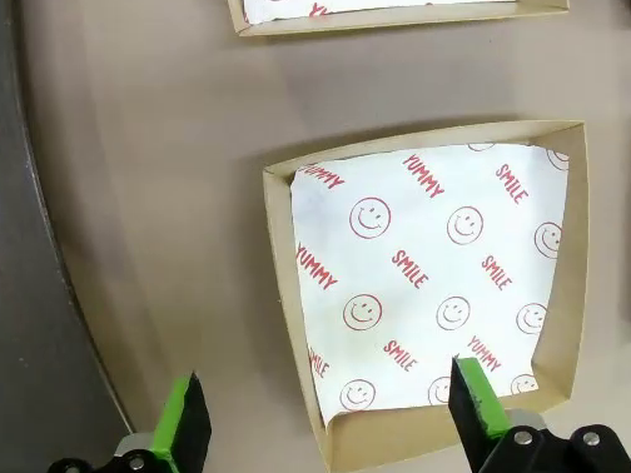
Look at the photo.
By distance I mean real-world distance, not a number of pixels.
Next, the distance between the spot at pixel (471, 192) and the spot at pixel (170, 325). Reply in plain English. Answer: Straight line: 0.147 meters.
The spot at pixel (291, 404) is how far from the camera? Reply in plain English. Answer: Approximately 0.213 meters.
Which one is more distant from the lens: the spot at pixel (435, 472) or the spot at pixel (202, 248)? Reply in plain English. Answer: The more distant is the spot at pixel (435, 472).
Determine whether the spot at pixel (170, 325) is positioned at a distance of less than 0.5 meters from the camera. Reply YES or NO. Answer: YES.
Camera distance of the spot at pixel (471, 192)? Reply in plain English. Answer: It's about 0.194 meters away.
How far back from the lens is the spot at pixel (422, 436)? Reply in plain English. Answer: I'd estimate 0.203 meters.
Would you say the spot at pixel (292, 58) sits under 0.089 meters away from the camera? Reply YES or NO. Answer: NO.
